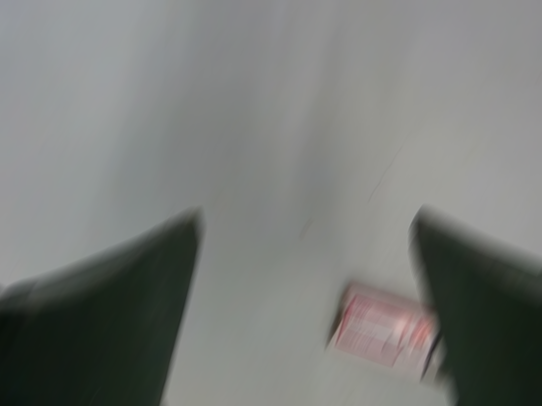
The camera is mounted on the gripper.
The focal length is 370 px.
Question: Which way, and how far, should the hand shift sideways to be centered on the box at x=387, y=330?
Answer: 57mm to the right

